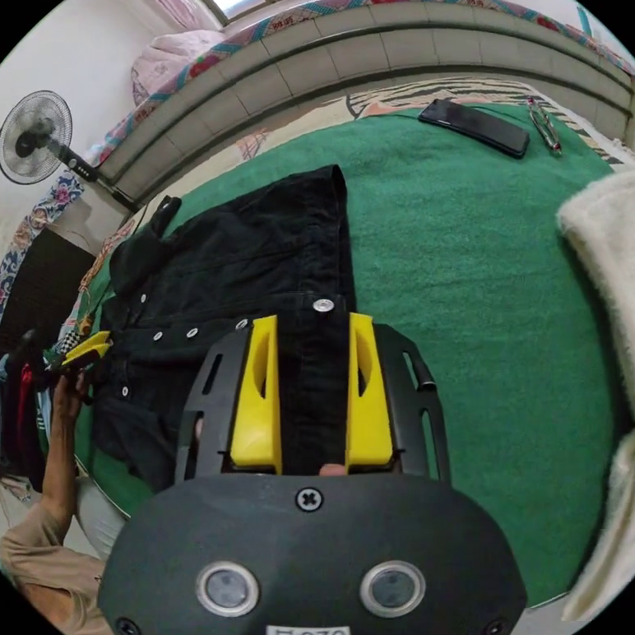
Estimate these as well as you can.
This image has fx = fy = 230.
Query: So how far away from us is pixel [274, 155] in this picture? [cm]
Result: Approximately 40.2 centimetres.
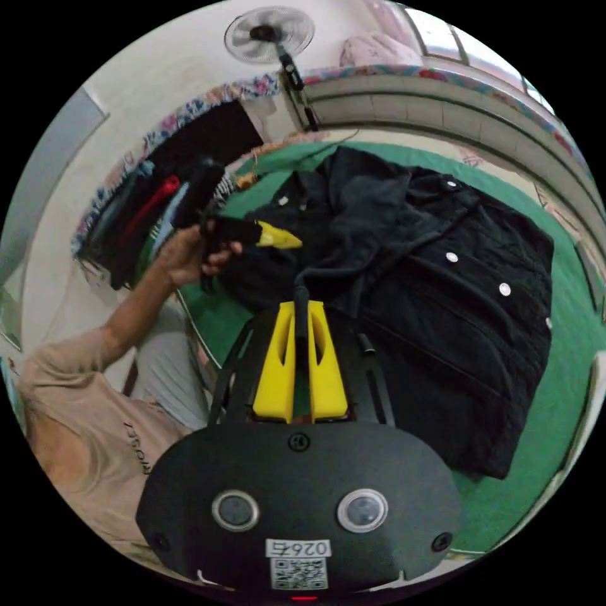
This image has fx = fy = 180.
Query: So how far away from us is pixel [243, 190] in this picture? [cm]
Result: Approximately 58.7 centimetres.
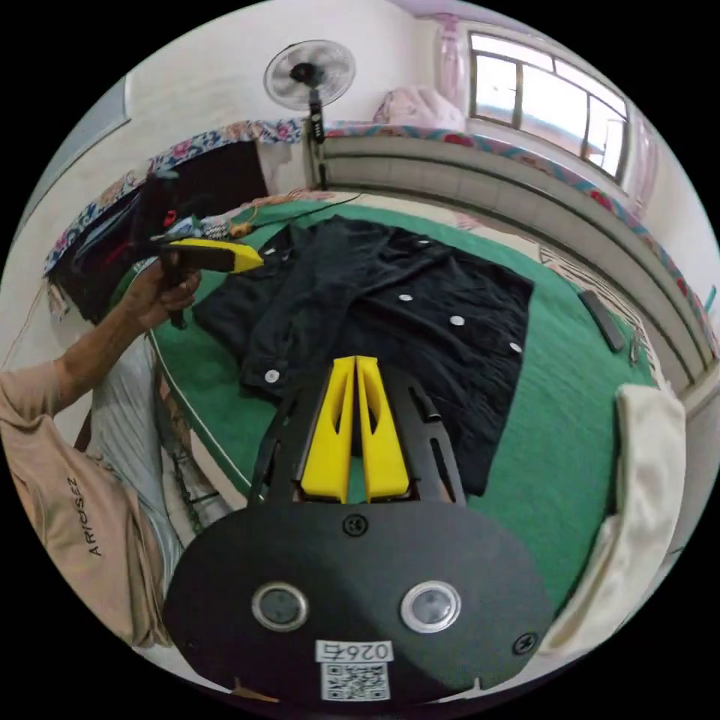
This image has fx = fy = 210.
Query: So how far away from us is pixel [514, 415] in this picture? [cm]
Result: Approximately 24.4 centimetres.
